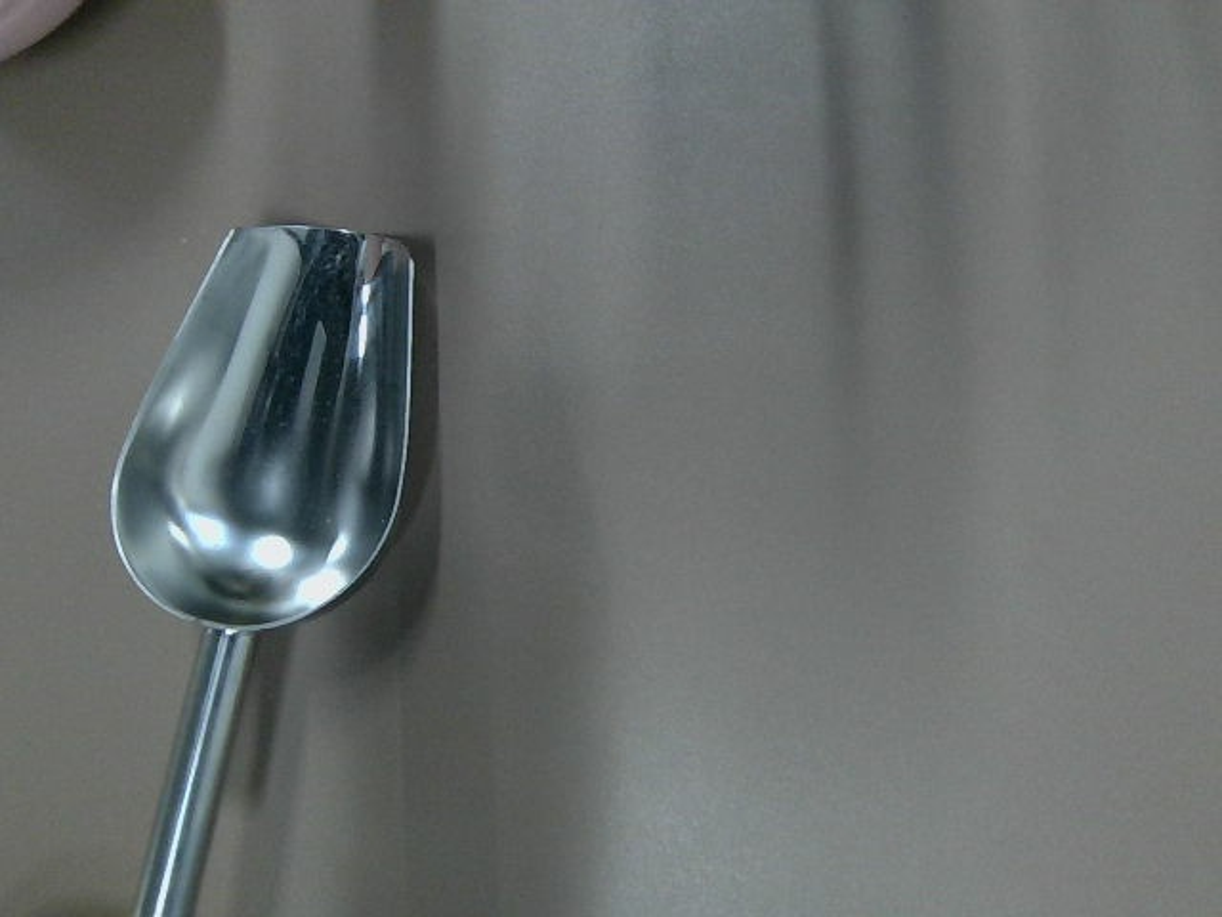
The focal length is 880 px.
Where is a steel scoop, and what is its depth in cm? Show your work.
Position in the image: (268, 459)
Edges: (110, 503), (327, 607)
Size in pixels = sqrt((327 - 110)**2 + (607 - 503)**2) = 241 px
Physical size ~ 7.5 cm
Distance = focal length * physical size / size in pixels = 880 * 7.5 / 241 = 27.4 cm
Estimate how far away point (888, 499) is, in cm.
30.6
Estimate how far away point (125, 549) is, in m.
0.276
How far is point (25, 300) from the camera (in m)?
0.339
